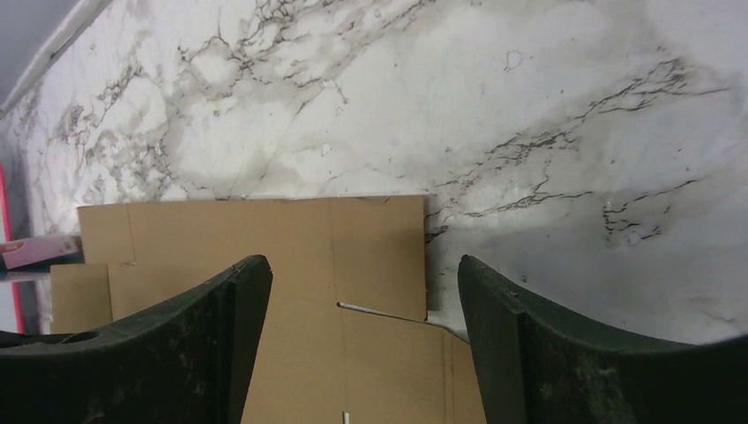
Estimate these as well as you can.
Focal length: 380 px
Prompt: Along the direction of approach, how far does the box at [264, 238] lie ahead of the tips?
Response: Approximately 6.3 centimetres.

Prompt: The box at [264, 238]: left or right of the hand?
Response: Left.

